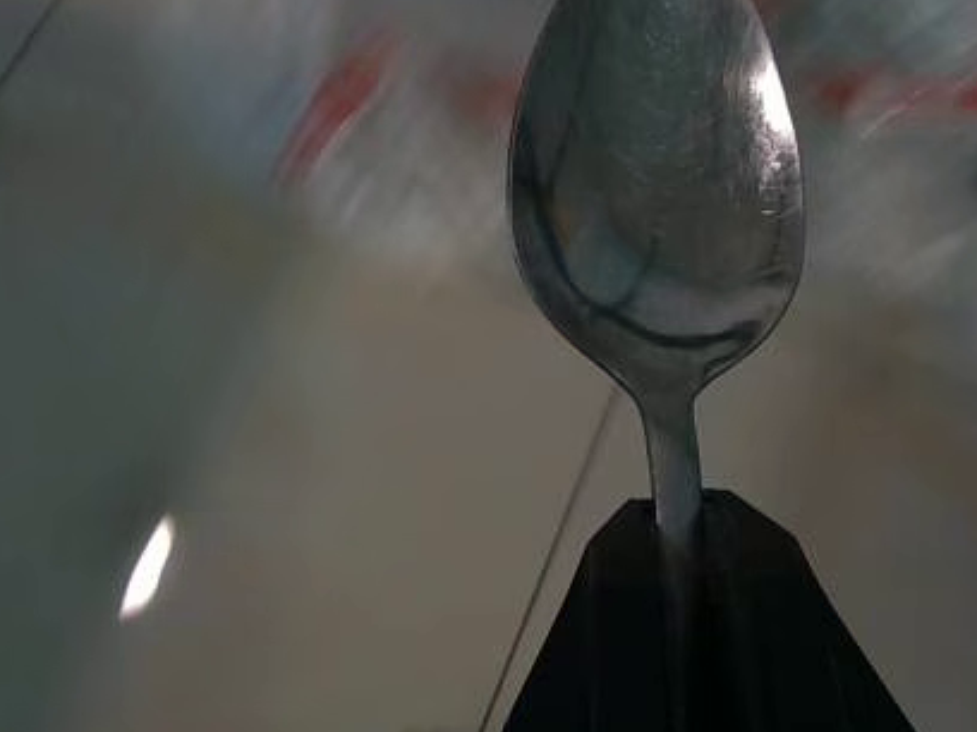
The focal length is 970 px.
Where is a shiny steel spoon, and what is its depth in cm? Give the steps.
Location: (654, 156)
Edges: (541, 308), (794, 290)
Size in the image = √((794 − 541)² + (308 − 290)²) = 254 px
Physical size ≈ 3.2 cm
Distance from the camera = focal length × physical size ÷ size in the image = 970 × 3.2 ÷ 254 = 12.2 cm
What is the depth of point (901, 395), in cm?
78.2
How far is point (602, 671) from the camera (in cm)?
7.5
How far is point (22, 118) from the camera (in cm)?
81.4
